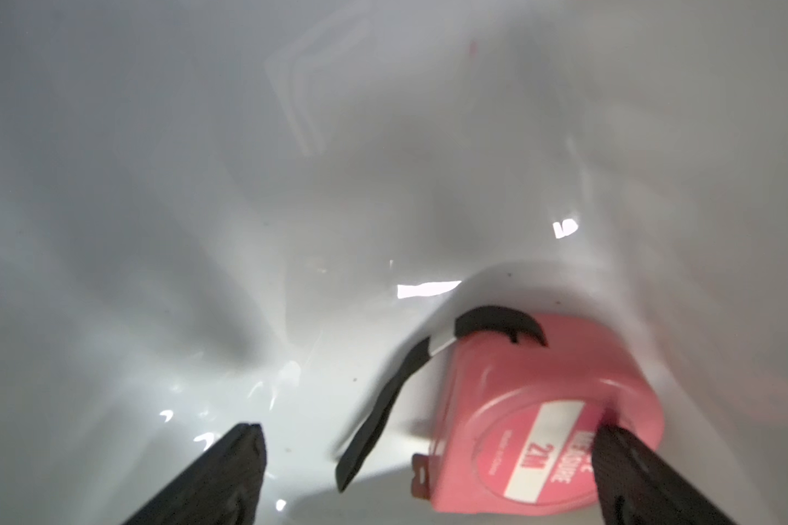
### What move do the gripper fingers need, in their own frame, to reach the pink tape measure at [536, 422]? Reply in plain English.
The end effector reaches the pink tape measure at [536, 422] with its fingertips after moving 2.6 centimeters to the right, 0.9 centimeters up and 0.1 centimeters forward.

